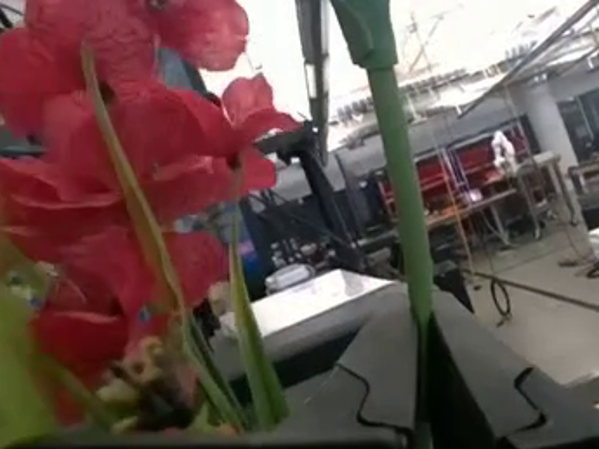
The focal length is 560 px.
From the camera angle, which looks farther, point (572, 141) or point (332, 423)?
point (572, 141)

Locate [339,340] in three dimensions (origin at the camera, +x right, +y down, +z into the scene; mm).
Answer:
(63, 178, 859)

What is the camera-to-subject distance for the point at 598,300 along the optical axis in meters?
3.381

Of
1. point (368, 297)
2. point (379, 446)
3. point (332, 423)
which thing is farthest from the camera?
point (368, 297)

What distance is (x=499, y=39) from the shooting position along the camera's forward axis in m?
4.428

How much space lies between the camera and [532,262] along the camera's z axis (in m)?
4.678

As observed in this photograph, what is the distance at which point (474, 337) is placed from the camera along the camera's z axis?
81 mm

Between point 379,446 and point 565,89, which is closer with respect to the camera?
point 379,446

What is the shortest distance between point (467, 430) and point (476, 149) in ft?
15.858

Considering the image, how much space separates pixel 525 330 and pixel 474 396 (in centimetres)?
373.9

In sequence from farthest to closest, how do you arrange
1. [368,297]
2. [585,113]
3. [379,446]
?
[585,113] → [368,297] → [379,446]

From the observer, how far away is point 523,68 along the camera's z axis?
14.533 ft

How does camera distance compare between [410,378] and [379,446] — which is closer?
[379,446]

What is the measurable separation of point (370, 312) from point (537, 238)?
4.187 metres

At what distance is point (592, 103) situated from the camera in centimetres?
428.9

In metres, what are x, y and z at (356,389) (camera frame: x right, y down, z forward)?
(0.007, 0.020, 0.067)

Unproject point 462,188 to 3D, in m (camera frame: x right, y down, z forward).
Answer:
(1.398, -0.312, 4.660)

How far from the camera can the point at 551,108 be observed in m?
4.412

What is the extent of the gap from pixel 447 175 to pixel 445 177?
21 millimetres

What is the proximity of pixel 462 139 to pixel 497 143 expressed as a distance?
29.3 cm

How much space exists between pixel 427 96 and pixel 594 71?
4.446ft

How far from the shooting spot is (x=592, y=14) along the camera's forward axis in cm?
422.8

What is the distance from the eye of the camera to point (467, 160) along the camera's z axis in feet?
15.249
